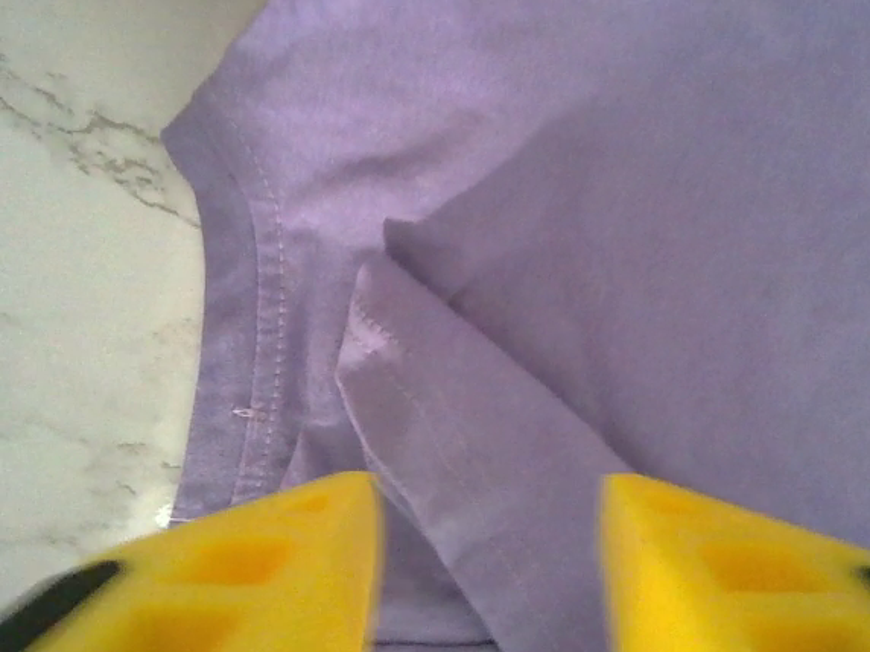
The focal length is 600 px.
(1) what depth is the purple t-shirt located at (685, 186) at
A rough figure will do. Say it as you would aloud.
Solution: sixteen centimetres
(2) Relative to the hand, does the purple t-shirt located at (685, 186) fall on the left or right?
Solution: right
